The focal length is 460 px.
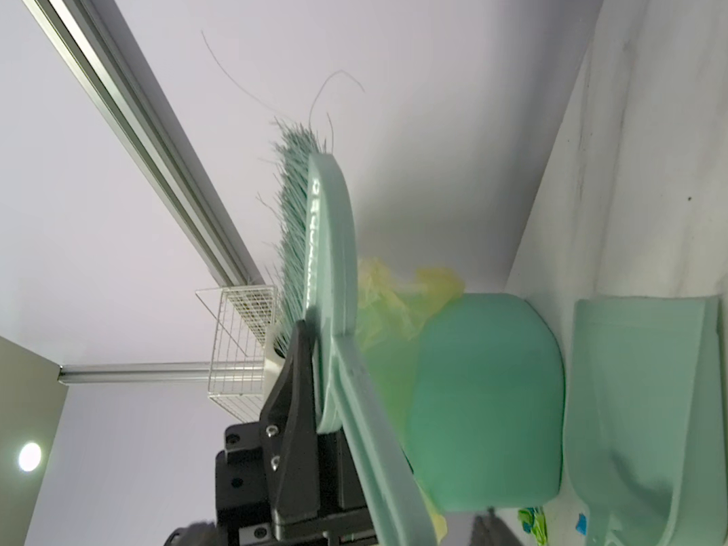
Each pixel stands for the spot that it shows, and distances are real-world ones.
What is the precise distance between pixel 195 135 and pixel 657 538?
464 millimetres

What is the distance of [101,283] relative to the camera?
694 mm

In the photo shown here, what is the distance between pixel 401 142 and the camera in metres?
0.46

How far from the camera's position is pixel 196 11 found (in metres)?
0.35

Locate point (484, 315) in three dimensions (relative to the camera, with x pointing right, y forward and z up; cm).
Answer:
(12.0, 46.9, -4.0)

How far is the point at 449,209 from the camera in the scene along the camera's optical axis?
54.6 cm

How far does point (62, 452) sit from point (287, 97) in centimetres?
95.6

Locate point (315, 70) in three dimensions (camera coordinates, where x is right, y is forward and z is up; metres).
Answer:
(-0.042, 0.391, 0.161)

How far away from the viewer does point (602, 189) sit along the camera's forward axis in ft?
1.09

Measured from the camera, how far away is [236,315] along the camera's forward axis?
0.73 metres

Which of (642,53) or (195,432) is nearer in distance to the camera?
(642,53)

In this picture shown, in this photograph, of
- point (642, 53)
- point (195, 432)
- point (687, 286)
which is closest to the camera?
point (687, 286)

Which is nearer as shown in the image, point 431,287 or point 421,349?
point 421,349

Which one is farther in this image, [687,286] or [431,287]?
[431,287]

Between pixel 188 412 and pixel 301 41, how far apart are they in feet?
2.71

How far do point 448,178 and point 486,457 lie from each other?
266 millimetres

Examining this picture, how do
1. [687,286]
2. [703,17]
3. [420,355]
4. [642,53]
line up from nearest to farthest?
[703,17] < [687,286] < [642,53] < [420,355]

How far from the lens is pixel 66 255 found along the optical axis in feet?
2.07

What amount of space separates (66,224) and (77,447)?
2.045 feet

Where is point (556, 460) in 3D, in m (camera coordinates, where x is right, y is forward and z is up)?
(0.178, 0.436, -0.164)

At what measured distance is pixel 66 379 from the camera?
3.408 feet

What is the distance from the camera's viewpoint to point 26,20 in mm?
341

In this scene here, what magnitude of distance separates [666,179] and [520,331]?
0.21 meters
